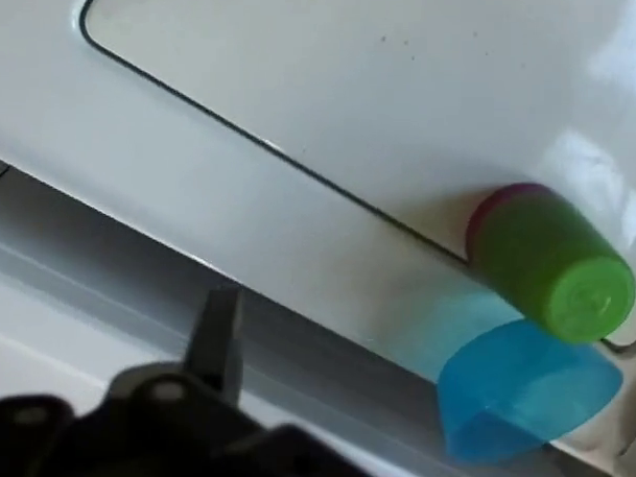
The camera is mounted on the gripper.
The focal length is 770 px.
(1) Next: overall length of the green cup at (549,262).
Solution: 11 cm
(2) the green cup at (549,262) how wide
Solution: 6 cm
